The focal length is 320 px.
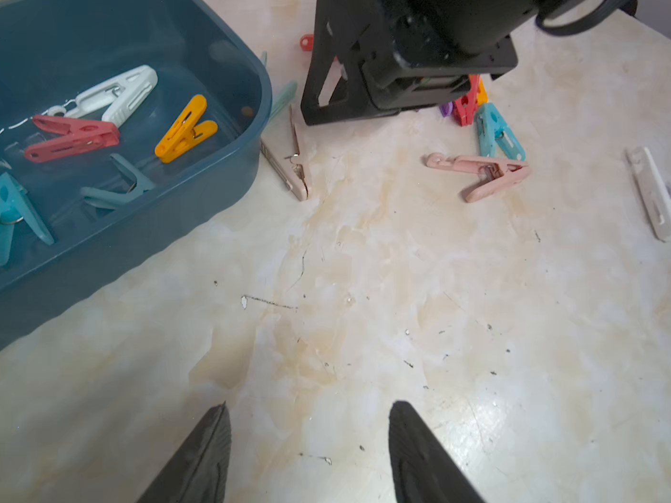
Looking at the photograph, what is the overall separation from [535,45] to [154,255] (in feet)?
1.357

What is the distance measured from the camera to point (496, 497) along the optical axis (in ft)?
0.588

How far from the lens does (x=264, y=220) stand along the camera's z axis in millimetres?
215

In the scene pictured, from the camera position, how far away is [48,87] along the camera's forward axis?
20.3 cm

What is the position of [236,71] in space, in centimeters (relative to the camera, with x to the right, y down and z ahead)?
(-6.3, -10.7, 19.5)

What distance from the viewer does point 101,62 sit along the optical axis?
0.710 ft

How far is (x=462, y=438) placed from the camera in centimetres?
18.7

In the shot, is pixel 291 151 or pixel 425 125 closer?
pixel 291 151

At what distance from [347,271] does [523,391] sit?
0.123m

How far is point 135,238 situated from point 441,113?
259 mm

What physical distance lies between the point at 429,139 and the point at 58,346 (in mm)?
288

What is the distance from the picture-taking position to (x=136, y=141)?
0.216m

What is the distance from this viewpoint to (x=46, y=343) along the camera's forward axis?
0.160 m

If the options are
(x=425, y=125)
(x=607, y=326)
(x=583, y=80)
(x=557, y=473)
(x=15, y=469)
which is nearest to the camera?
(x=15, y=469)

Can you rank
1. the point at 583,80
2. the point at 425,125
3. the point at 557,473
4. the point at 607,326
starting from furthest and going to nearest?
the point at 583,80, the point at 425,125, the point at 607,326, the point at 557,473

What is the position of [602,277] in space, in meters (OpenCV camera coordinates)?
(0.188, 0.017, 0.249)

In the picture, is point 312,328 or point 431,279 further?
point 431,279

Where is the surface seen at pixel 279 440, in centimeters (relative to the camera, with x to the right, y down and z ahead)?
(-3.0, 9.2, 16.7)

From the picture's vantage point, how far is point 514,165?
0.863ft

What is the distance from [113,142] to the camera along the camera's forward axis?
0.210 m

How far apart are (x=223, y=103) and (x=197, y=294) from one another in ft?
0.445

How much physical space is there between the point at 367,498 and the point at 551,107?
0.337m
